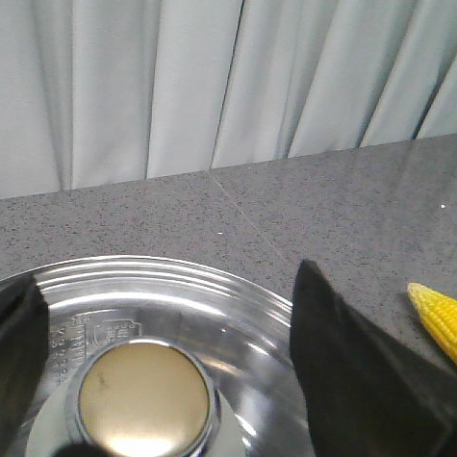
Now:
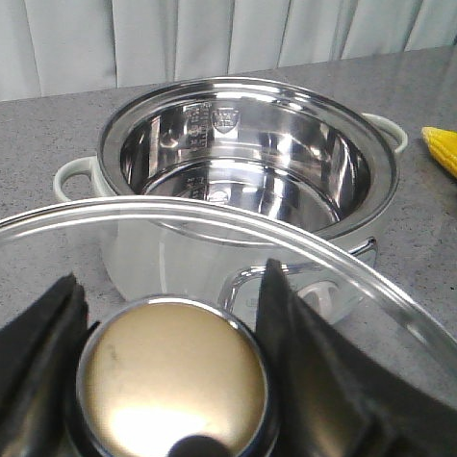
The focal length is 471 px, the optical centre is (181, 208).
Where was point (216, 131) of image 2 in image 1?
hidden
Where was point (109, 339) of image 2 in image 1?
moved
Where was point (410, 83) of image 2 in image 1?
[374, 195]
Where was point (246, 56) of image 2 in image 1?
[171, 156]
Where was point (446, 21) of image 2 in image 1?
[407, 113]
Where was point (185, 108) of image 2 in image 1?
hidden
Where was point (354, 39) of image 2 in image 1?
[304, 135]
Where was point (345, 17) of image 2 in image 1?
[294, 110]
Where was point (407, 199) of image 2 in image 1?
hidden
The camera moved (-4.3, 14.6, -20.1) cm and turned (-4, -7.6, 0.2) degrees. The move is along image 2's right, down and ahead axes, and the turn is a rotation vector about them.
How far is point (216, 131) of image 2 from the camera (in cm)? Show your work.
Match in image 1: hidden, so can't triangulate
Estimated depth ≈ 47.7 cm
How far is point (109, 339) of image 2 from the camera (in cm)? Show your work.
Match in image 1: it moved, so can't triangulate
Estimated depth ≈ 10.1 cm
